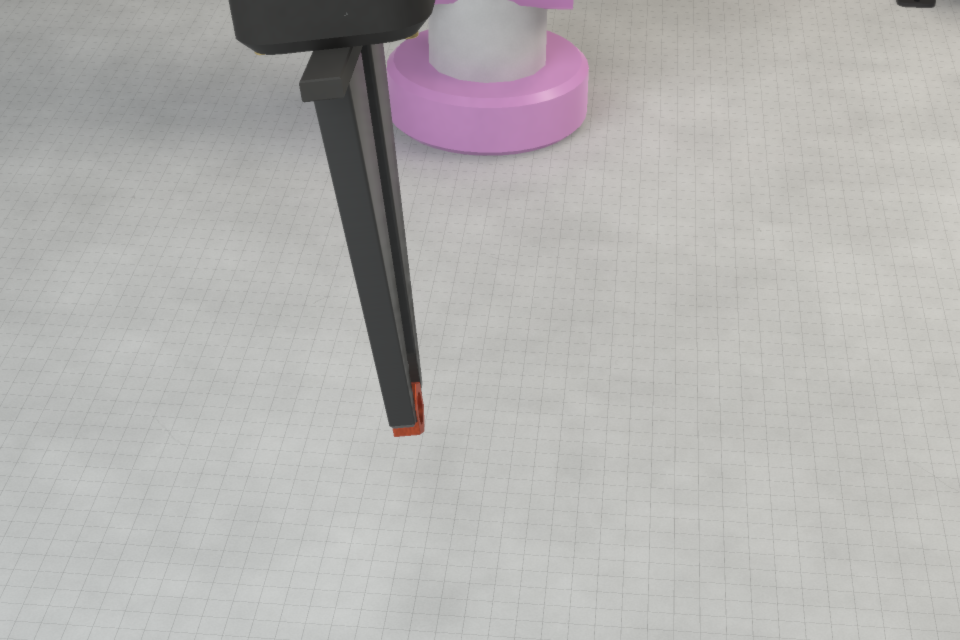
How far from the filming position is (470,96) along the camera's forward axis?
103.2cm

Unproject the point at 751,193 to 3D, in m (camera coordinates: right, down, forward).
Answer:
(0.145, -0.068, 1.014)

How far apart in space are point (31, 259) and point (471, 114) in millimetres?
249

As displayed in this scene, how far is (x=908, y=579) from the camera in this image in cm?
74.1

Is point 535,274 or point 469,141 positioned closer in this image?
point 535,274

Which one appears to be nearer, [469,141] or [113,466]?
[113,466]

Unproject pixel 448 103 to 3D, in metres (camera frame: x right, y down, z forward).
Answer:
(-0.017, -0.118, 1.033)

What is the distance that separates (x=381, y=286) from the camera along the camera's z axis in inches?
21.67

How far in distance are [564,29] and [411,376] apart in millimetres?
637

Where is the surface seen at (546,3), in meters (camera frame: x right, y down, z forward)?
(0.036, -0.171, 1.025)

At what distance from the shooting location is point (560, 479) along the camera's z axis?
794 millimetres

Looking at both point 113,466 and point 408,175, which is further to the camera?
point 408,175

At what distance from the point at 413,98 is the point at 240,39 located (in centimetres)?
52.7

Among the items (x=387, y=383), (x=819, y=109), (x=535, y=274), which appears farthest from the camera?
(x=819, y=109)

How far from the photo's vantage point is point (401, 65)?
3.497 feet

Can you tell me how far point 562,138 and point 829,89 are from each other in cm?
17.9

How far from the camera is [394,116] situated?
42.10 inches

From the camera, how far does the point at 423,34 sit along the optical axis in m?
1.104

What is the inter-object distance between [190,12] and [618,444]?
53.4 centimetres

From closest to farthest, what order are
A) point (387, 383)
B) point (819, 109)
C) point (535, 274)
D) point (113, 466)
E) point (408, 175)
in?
point (387, 383), point (113, 466), point (535, 274), point (408, 175), point (819, 109)

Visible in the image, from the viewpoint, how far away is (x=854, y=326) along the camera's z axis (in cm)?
90.0

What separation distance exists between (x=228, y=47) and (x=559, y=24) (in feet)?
0.690

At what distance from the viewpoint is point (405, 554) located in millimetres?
751
